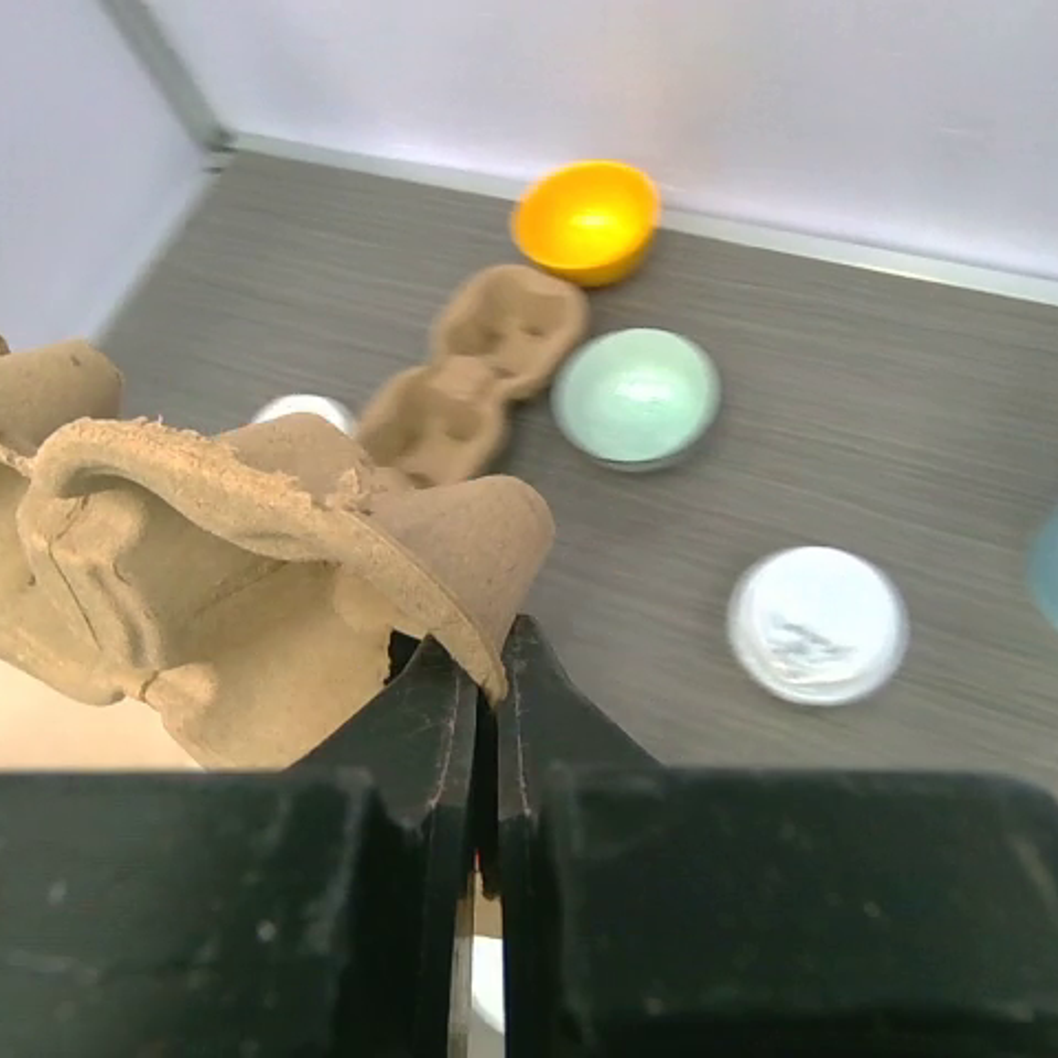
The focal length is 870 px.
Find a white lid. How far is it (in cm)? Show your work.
Pixel: (818, 627)
Endpoints: (817, 547), (817, 704)
Apparent size = 704 - 547 = 157 px
Real size ~ 8.7 cm
Distance = focal length * real size / apparent size = 870 * 8.7 / 157 = 48.2 cm
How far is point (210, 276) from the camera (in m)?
0.844
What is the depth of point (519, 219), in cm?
69.7
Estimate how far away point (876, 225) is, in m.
0.677
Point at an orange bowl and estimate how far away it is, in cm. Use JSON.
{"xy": [587, 219], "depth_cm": 72.2}
